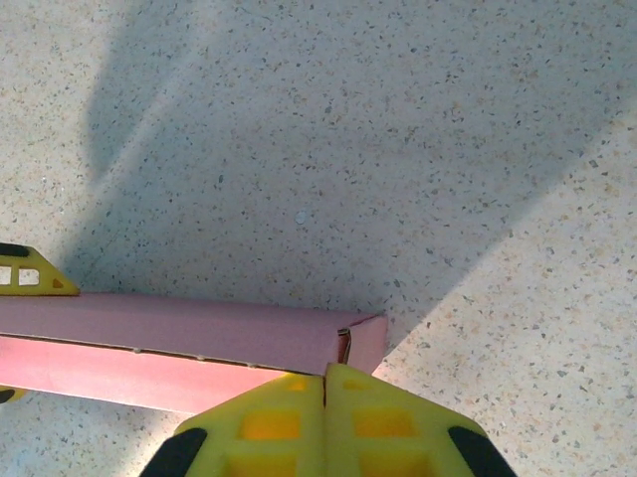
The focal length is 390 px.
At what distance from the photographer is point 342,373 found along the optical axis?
3.34 inches

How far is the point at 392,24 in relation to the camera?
24.4 cm

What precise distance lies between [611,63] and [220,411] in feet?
0.852

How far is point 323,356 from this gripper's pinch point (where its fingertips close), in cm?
0.7

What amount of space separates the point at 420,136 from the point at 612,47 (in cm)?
11.1

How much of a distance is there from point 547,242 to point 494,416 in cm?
10.0

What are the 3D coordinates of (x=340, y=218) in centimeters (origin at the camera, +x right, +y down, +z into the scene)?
(1.3, -1.5, 24.2)

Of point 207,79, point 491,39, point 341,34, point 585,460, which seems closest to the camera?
point 585,460

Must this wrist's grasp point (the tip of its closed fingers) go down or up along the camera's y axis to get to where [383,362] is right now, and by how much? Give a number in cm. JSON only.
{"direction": "down", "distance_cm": 3.6}

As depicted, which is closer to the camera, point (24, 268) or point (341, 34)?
point (24, 268)

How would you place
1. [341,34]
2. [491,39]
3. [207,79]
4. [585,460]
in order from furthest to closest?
[207,79], [341,34], [491,39], [585,460]

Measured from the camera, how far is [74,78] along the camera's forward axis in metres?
0.308

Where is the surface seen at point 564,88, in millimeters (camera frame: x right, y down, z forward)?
(137, -86, 215)

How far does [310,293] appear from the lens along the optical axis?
24.3cm

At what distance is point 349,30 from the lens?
9.87 inches

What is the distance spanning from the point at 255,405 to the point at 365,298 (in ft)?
0.548

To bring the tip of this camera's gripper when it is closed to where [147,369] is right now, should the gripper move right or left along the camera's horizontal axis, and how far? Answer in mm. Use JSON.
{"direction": "left", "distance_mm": 50}

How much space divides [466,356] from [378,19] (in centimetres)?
21.3

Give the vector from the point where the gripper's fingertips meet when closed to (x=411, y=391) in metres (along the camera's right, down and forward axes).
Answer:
(0.051, 0.051, 0.130)

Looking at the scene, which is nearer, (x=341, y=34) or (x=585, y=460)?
(x=585, y=460)

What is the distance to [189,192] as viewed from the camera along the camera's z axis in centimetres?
27.2

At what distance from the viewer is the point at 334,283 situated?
0.240 m

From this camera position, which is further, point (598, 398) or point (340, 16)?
point (340, 16)

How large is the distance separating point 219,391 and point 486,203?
0.179 metres

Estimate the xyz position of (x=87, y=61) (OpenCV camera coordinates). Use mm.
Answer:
(-185, -144, 306)

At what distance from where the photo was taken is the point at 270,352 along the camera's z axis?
0.328 ft

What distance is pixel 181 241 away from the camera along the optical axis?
270mm
